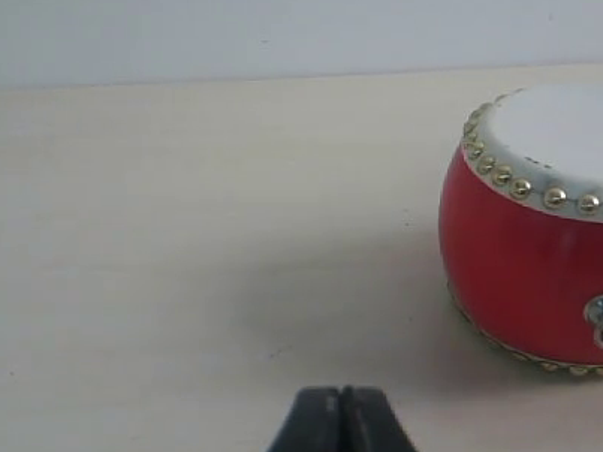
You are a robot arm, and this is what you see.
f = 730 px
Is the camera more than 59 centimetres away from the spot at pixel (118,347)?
no
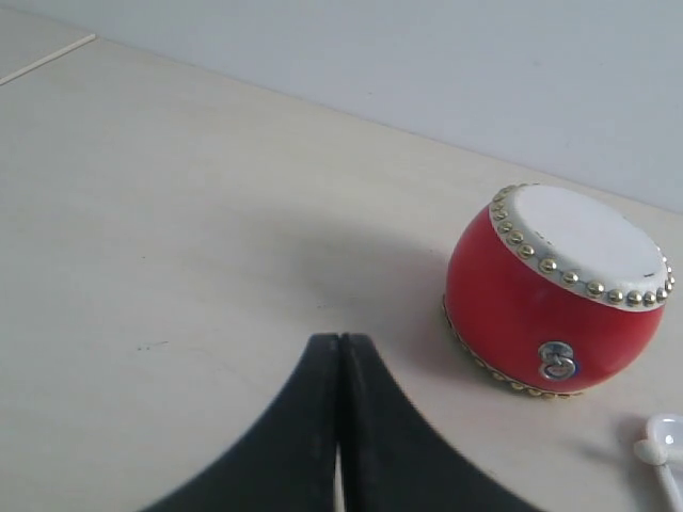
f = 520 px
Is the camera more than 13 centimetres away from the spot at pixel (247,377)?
yes
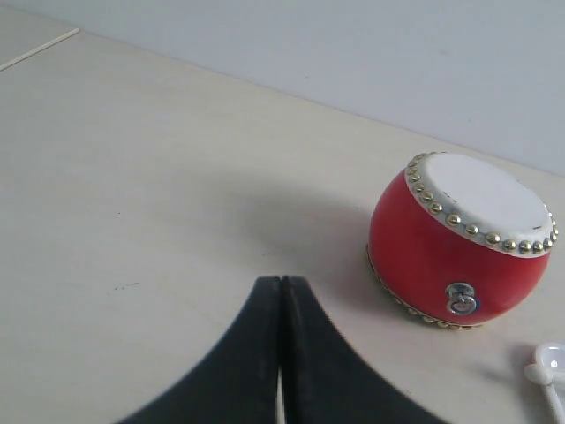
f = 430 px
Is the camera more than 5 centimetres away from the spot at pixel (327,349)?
yes
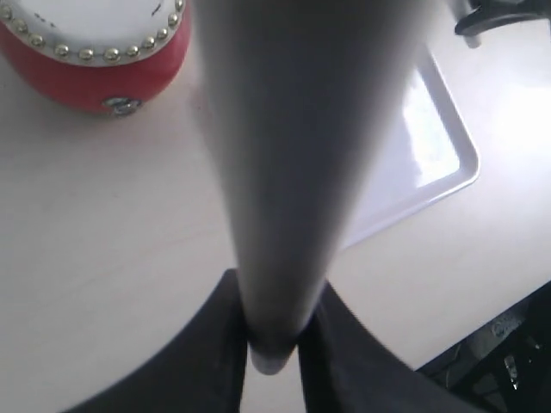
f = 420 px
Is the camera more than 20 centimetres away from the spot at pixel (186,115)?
yes
